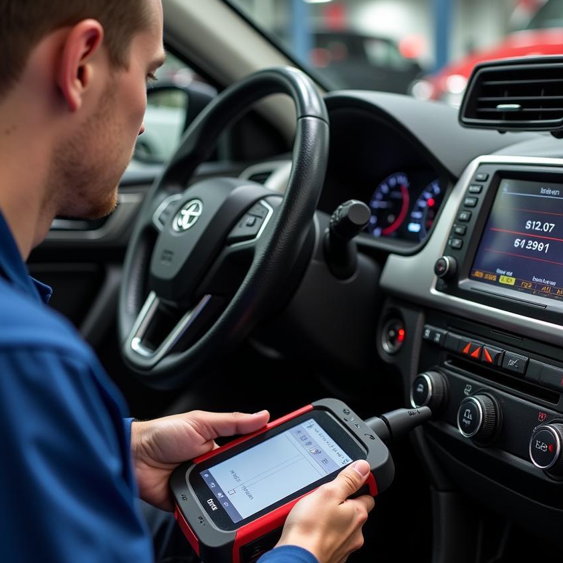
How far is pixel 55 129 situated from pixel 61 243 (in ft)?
4.60

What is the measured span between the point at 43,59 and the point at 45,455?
1.12 ft

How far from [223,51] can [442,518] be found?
1111 millimetres

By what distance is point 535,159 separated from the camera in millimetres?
1189

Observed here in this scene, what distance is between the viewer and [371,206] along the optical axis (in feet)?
5.57

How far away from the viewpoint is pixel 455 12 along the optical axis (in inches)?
651

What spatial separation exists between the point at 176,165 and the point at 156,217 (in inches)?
4.9

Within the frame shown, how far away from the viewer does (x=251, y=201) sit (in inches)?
51.9

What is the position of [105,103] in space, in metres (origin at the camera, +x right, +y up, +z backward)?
(-0.16, 0.17, -0.72)

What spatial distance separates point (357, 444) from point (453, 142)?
2.03 ft

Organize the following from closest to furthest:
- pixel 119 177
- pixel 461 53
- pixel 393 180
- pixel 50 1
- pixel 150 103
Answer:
1. pixel 50 1
2. pixel 119 177
3. pixel 393 180
4. pixel 150 103
5. pixel 461 53

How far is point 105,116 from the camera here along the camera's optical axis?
2.39 feet

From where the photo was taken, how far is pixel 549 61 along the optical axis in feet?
4.01

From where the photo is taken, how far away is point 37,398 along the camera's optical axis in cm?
51

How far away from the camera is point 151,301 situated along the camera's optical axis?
4.67 ft

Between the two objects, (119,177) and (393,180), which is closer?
(119,177)

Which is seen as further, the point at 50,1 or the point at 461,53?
the point at 461,53

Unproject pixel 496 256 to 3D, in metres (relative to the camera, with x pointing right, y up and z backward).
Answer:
(0.34, 0.04, -1.21)

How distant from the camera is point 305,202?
1161mm

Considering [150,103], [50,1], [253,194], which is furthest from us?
[150,103]

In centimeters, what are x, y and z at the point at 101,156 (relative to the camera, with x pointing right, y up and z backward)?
(-17, 12, -74)

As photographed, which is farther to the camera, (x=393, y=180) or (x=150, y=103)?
(x=150, y=103)

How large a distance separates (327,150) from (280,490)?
20.5 inches
